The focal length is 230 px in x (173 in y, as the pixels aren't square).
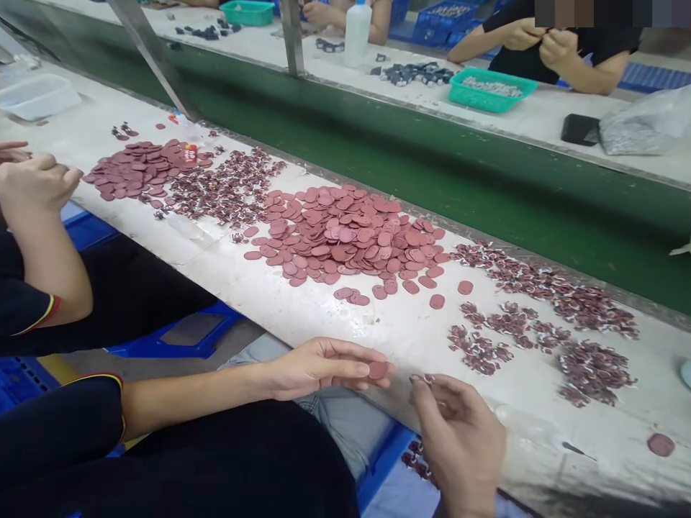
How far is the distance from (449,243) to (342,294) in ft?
0.813

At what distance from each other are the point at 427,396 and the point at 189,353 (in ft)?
3.303

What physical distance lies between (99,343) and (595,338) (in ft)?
3.302

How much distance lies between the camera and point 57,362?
108.0cm

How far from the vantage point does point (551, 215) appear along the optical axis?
1.720ft

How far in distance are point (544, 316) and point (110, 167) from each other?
0.990 metres

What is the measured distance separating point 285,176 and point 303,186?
6.3 cm

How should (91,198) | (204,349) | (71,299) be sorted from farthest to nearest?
(204,349)
(91,198)
(71,299)

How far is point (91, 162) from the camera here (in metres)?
0.517

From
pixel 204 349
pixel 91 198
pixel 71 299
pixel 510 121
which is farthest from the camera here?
pixel 204 349

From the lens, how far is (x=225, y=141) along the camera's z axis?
0.573 m

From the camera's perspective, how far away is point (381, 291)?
1.318 ft

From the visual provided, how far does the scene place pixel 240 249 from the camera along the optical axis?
429mm

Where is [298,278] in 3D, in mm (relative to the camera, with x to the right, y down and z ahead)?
(-86, 48, 404)

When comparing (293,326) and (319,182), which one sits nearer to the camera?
(293,326)

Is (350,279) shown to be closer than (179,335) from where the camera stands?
Yes

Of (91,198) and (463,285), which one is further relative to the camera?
(91,198)

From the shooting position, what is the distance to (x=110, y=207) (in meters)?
0.474

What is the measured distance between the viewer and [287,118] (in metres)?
0.642

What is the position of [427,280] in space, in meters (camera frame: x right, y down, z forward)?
(0.146, 0.053, 0.421)

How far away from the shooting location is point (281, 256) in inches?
16.56

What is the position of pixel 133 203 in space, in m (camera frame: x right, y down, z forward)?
(-0.482, -0.169, 0.477)

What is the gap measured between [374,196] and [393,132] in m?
0.311
